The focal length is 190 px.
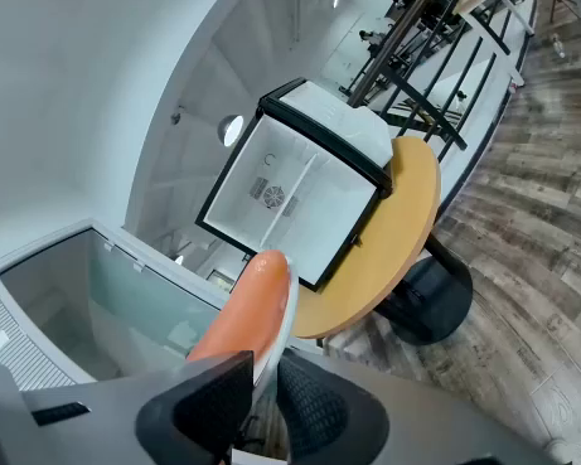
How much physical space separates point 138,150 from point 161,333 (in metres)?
1.642

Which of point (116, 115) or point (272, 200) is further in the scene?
point (116, 115)

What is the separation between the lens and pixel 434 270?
934 millimetres

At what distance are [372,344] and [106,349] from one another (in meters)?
2.868

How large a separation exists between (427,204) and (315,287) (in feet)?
1.310

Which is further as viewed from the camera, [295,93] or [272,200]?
[272,200]

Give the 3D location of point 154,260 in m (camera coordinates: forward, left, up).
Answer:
(1.262, 1.063, -0.196)

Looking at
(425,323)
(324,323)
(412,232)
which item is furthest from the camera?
(425,323)

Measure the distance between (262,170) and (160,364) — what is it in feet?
7.391

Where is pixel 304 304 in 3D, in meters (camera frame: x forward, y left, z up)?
(0.687, -0.056, -0.270)

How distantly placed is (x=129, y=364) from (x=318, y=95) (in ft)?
9.882

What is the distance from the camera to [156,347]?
4.735 ft

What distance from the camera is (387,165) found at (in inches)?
23.22

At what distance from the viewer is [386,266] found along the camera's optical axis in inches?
16.40

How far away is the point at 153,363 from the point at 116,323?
24.28 inches

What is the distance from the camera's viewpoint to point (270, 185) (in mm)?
759

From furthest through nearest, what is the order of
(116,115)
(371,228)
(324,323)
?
(116,115), (371,228), (324,323)

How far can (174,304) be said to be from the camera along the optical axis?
134.4 cm

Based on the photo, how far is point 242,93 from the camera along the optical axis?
3.033 meters

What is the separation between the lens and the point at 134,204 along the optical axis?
1375 millimetres

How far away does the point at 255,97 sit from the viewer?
3116 mm

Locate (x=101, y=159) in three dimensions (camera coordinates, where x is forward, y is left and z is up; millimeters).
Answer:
(1162, 1596, 700)

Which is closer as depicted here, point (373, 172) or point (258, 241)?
point (373, 172)
